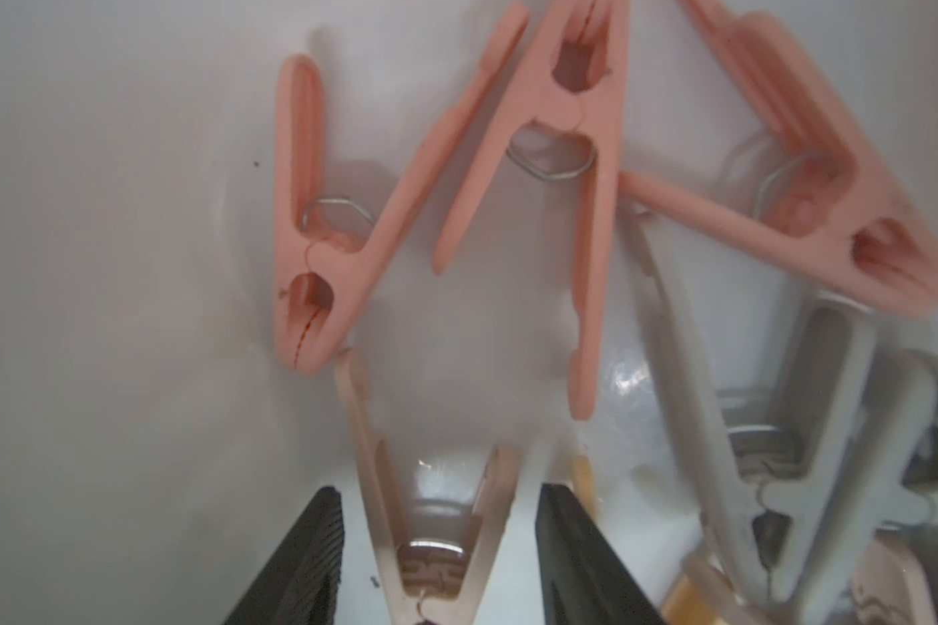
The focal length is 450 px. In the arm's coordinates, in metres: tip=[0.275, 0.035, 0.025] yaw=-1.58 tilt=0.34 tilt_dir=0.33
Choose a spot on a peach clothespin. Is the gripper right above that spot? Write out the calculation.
Peach clothespin: at (483, 533)
Going straight down, the gripper lands at: (448, 468)
Error right in the image ≈ 0.009 m
Error up in the image ≈ -0.011 m
Image right, in the arm's axes = (cos(yaw), sin(yaw)) = (cos(-1.58), sin(-1.58)) = (-0.009, -1.000)
Image up, in the arm's axes = (-sin(yaw), cos(yaw)) = (1.000, -0.009)
Move = error right × image right + error up × image up = 0.009 × (-0.009, -1.000) + (-0.011) × (1.000, -0.009) = (-0.011, -0.009) m
Goal = tip + move = (0.275, 0.035) + (-0.011, -0.009) = (0.264, 0.026) m
Length of the move = √((-0.011)² + (-0.009)²) = 0.014 m
Lined up (within 0.02 m)? 0.014 < 0.02, so yes
